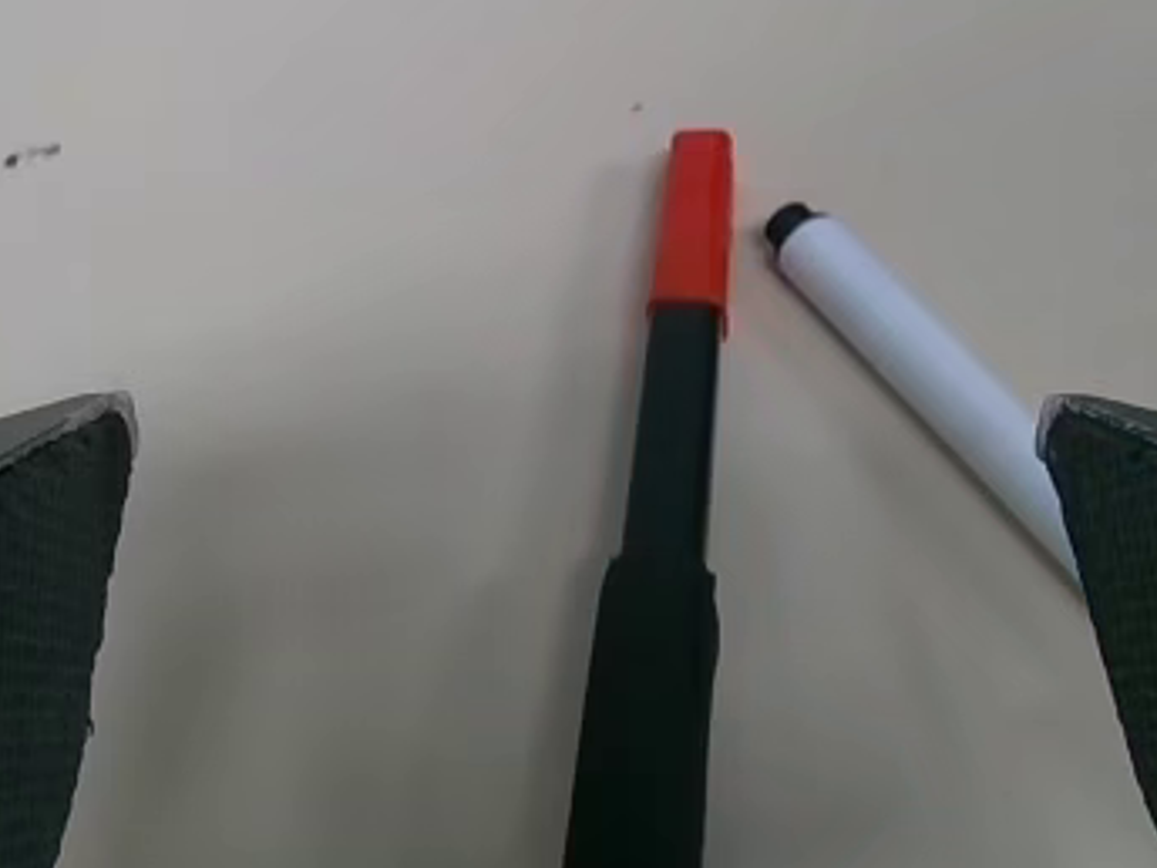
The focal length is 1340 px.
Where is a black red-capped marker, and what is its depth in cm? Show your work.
Position in the image: (644, 657)
Edges: (595, 623), (716, 632)
Span in the image = sqrt((716 - 595)^2 + (632 - 623)^2) = 121 px
True span: about 1.2 cm
Depth = focal length * true span / span in the image = 1340 * 1.2 / 121 = 13.3 cm
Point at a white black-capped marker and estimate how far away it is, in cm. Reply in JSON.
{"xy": [913, 378], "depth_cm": 15.7}
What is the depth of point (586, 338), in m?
0.17
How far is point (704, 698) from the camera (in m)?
0.14
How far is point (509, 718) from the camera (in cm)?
14.3
